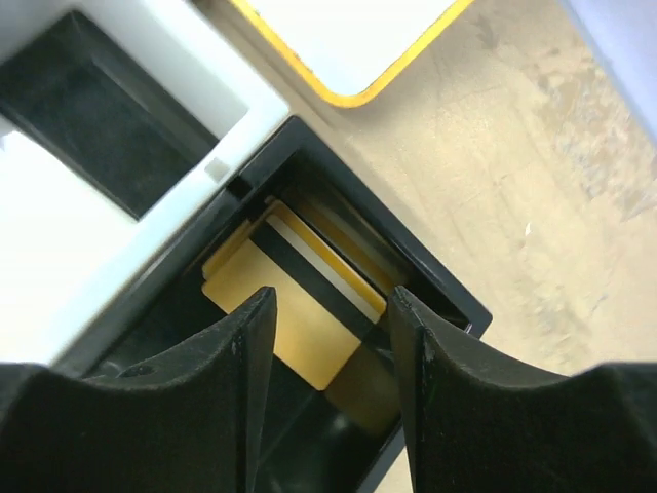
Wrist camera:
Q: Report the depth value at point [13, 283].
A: 17.6 centimetres
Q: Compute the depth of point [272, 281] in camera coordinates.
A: 21.0 centimetres
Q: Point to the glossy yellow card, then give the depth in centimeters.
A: [309, 324], 21.7 centimetres
